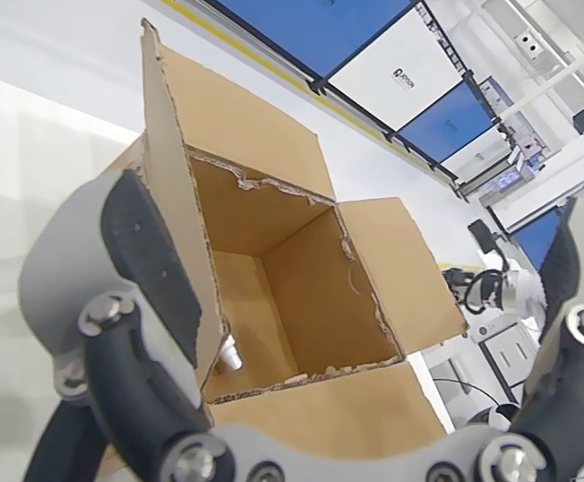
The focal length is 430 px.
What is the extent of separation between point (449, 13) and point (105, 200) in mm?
7135

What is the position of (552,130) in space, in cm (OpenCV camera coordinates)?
(376.2, -157.3, 561.6)

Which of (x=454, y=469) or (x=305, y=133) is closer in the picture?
(x=454, y=469)

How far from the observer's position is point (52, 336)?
0.300 feet

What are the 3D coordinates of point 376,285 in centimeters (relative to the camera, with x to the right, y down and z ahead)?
(11.3, 5.9, 57.0)

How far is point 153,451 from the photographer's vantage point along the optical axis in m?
0.07

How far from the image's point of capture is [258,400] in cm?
32.8

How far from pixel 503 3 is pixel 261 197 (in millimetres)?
7043

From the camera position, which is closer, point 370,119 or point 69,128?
point 69,128

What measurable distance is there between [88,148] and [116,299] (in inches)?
20.97

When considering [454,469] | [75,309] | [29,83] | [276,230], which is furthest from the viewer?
[29,83]

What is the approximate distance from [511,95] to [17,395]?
684.7 centimetres

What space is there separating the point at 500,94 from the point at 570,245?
675.7cm

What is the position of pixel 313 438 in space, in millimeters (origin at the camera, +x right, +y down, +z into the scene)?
(17, 148, 341)

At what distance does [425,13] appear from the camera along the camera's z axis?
2962 mm

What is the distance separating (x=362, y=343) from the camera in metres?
0.57

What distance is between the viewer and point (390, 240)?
24.91 inches

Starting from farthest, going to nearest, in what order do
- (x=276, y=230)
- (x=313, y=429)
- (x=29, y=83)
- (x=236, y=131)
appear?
1. (x=29, y=83)
2. (x=276, y=230)
3. (x=236, y=131)
4. (x=313, y=429)

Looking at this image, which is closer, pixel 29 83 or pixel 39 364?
pixel 39 364

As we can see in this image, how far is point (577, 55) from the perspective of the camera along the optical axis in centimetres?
543.5

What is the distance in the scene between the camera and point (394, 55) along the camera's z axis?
325.7 cm

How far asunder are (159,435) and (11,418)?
0.37 meters

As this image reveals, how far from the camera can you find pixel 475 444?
0.06m
